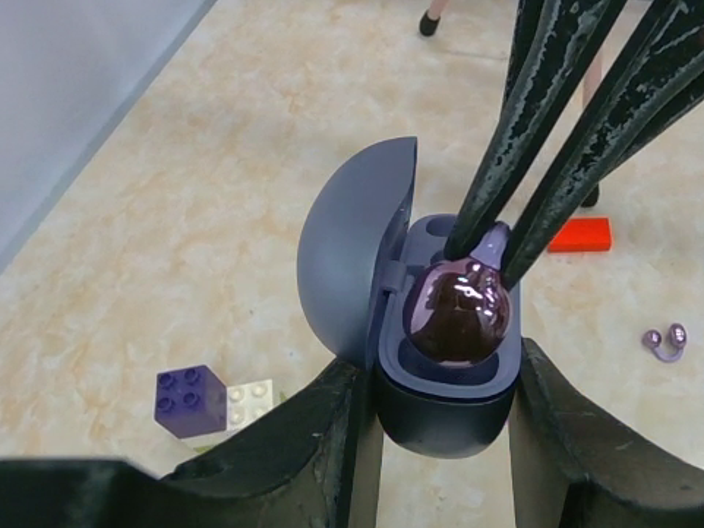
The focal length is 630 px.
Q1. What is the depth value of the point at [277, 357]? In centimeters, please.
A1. The depth is 50.2 centimeters.

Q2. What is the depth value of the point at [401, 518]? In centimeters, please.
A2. The depth is 41.4 centimeters.

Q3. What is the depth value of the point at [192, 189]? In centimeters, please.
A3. The depth is 62.4 centimeters.

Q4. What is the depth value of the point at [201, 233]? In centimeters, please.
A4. The depth is 59.1 centimeters.

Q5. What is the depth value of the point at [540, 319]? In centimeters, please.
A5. The depth is 47.1 centimeters.

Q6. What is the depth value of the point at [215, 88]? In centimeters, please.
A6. The depth is 70.4 centimeters.

